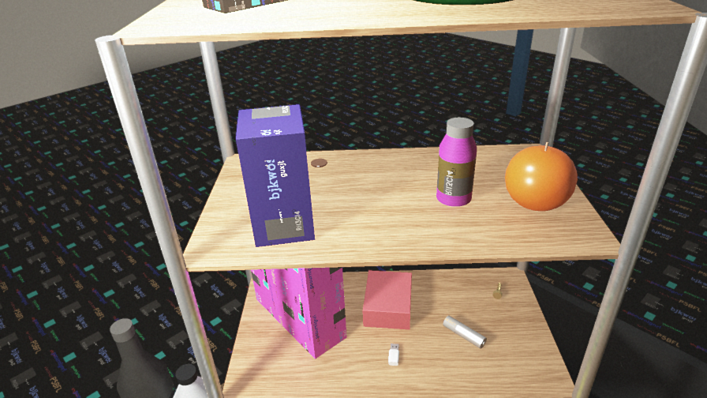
Q1. dist the box @ [387, 300] to pixel [118, 250], in mm? A rough figure will do.
A1. ~2092 mm

Q2. Estimate the distance from the camera to pixel [215, 99]. [mm] A rough figure will do.
A2. ~688 mm

Q3. is the USB stick @ [394, 354] closer than 2000 mm to the camera
Answer yes or no.
A3. Yes

Q4. Is the box @ [387, 300] nearer than 1000 mm to the camera or not? Answer yes or no.
A4. Yes

Q5. From the camera, how far is the bottle @ [457, 163], in mm? A rough figure will do.
A5. ~572 mm

Q6. checking depth order, pixel [118, 250] or pixel [228, 317] nearer the camera?
A6. Pixel [228, 317]

Q7. What is the distance between the camera and pixel [333, 369], in mm? A rough figure will do.
A7. ~700 mm

